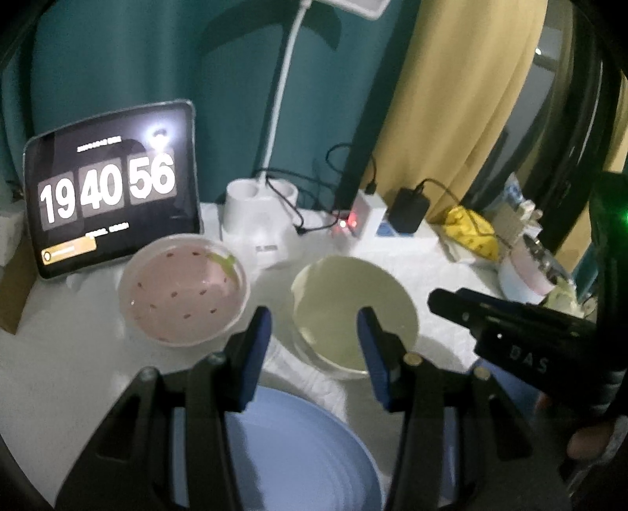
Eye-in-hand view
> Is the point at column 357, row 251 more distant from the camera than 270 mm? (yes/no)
Yes.
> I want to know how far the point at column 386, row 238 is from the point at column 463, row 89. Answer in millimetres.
256 mm.
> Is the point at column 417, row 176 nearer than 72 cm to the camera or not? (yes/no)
Yes.
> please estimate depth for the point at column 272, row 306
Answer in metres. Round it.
0.25 m.
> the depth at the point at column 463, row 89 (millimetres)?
222 mm.
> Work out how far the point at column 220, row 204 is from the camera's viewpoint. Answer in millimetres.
341 mm.
